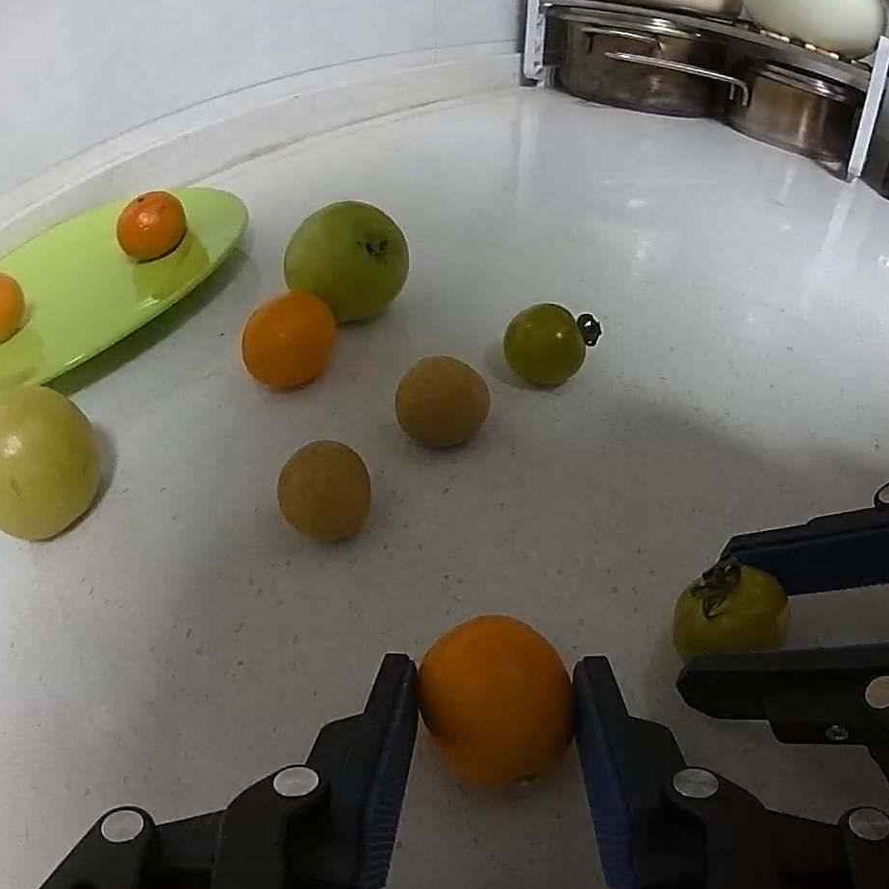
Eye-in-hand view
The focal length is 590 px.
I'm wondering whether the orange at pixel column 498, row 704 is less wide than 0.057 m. yes
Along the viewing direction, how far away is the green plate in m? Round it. 0.25 m
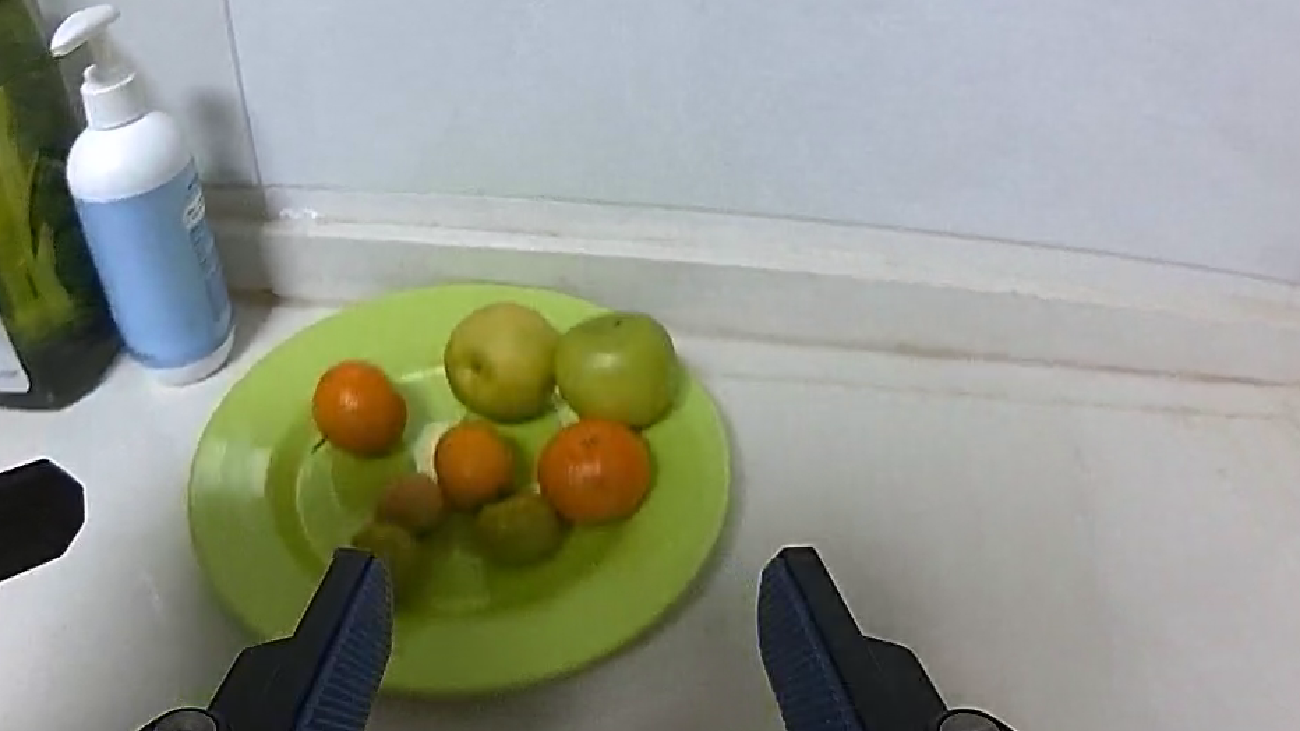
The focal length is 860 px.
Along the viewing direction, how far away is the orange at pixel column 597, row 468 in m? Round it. 0.32 m
